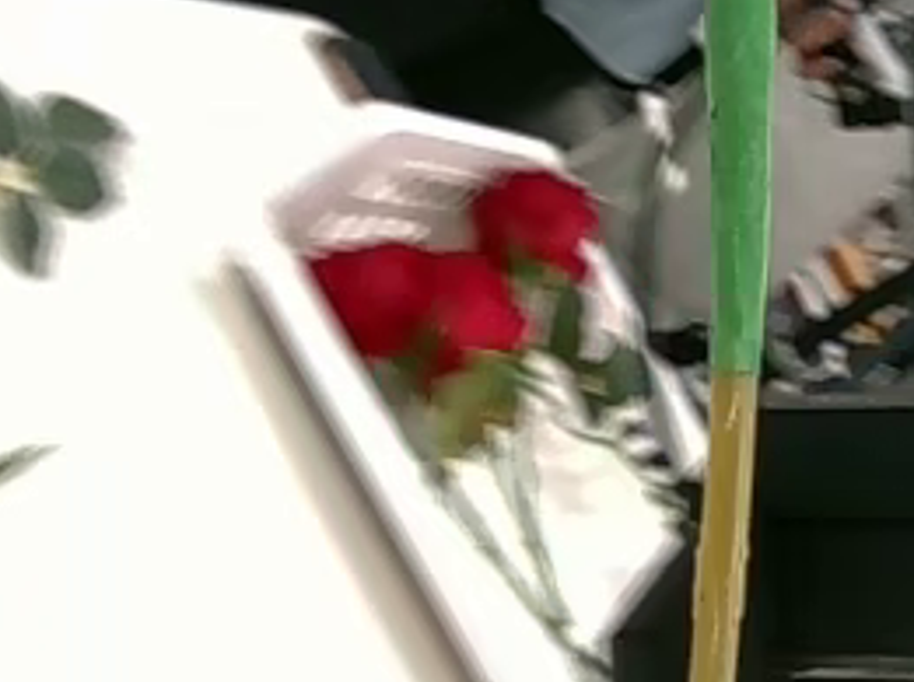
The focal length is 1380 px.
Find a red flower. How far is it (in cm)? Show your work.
Pixel: (523, 218)
Opposite edges: (473, 207), (596, 232)
Size in pixels = √((596 − 473)² + (232 − 207)²) = 126 px
Real size ≈ 8.3 cm
Depth = focal length × real size ÷ size in pixels = 1380 × 8.3 ÷ 126 = 90.9 cm
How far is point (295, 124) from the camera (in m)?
0.931
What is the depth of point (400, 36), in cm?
138.4
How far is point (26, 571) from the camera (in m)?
0.533
